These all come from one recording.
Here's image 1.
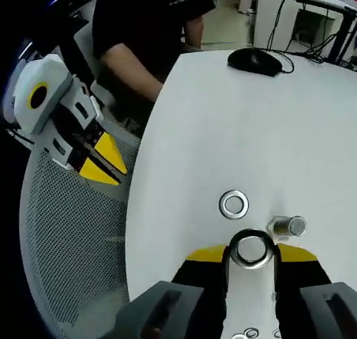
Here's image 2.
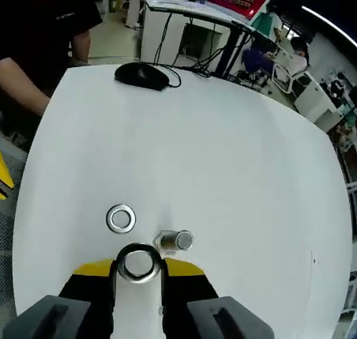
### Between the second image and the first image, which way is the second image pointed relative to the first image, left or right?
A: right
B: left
A

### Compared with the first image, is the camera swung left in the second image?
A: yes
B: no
B

